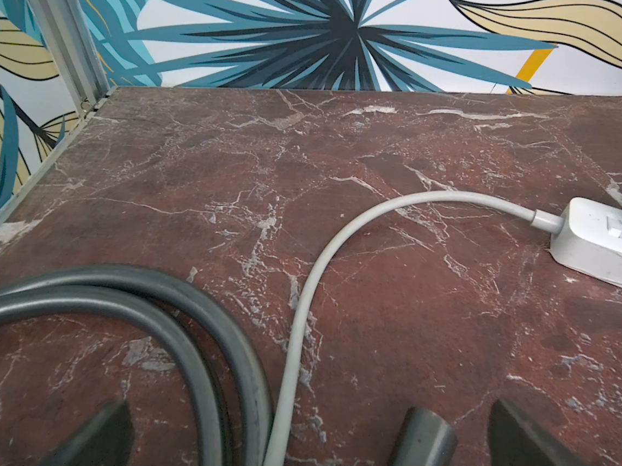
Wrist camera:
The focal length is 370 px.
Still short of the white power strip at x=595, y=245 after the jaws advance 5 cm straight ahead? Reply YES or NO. YES
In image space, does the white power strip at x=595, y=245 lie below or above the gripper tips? above
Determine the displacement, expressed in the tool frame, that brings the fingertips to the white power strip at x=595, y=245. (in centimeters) 17.5 right, then 3.0 down, then 12.4 forward
